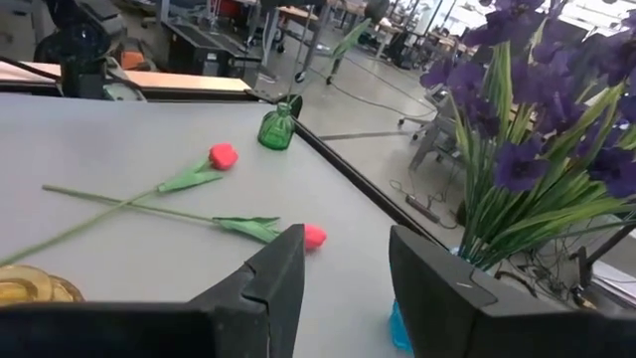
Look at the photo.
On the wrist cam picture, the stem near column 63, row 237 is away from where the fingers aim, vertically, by 4 in down.
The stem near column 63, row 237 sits 13 in from the camera.
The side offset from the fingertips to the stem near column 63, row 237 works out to 11 in to the left.
